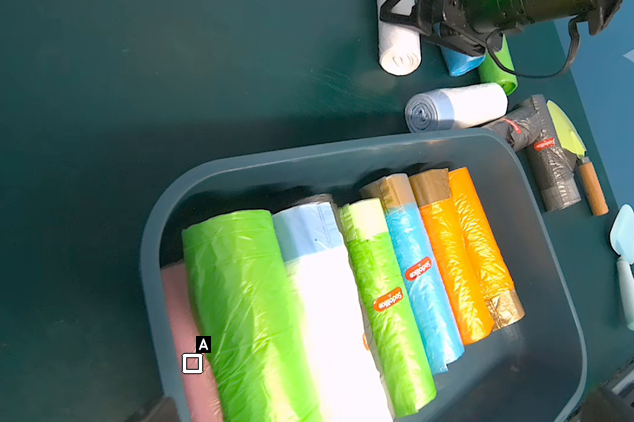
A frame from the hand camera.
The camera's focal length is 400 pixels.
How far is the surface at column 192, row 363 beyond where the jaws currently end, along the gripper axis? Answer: 0.080 metres
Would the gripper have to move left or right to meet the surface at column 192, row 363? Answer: left
